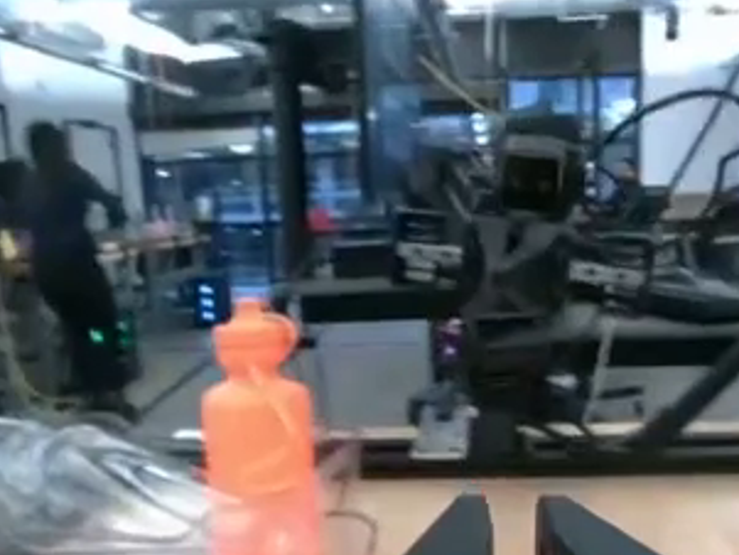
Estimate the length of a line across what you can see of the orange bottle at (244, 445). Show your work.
Actual size ≈ 7.1 cm
Endpoints: (204, 449), (311, 441)
Size in the image = sqrt((311 - 204)^2 + (449 - 441)^2) = 107 px
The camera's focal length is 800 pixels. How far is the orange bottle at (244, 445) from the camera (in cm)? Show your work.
Depth = focal length * actual size / size in the image = 800 * 7.1 / 107 = 53.1 cm
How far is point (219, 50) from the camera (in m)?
5.231
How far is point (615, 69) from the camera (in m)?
5.107
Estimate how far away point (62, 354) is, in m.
4.583
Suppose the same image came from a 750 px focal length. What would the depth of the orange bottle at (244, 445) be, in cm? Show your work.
Depth = focal length * actual size / size in the image = 750 * 7.1 / 107 = 49.8 cm
